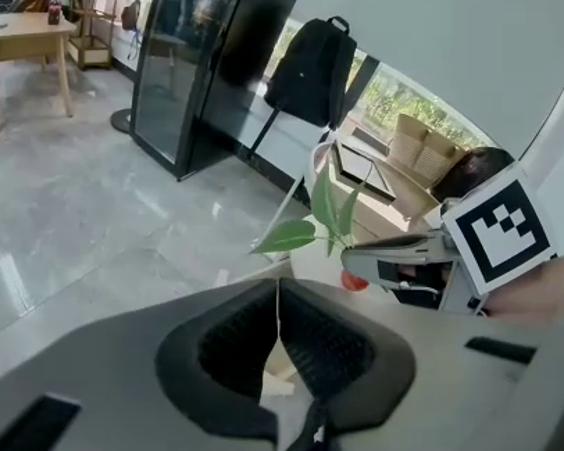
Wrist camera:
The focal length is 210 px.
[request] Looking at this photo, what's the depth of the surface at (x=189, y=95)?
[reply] Roughly 60.0 cm.
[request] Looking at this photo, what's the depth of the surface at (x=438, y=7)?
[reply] Roughly 50.4 cm.
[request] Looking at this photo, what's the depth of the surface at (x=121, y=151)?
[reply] Roughly 79.7 cm.
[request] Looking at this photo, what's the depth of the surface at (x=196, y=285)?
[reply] Roughly 63.8 cm.
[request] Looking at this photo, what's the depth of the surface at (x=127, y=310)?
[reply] Roughly 49.7 cm.
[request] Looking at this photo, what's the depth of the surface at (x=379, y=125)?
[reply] Roughly 104.5 cm.
